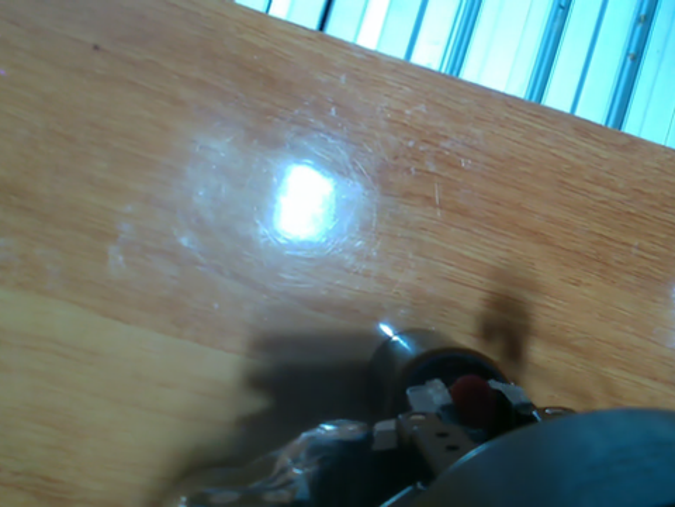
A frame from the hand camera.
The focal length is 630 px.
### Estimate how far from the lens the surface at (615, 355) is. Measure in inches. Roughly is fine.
13 inches

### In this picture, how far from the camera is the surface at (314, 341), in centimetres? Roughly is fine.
31 centimetres

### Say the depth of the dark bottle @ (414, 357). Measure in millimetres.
237 millimetres

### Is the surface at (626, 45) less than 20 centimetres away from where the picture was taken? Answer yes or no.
no

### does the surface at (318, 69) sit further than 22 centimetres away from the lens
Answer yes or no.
yes

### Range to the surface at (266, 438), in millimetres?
312 millimetres

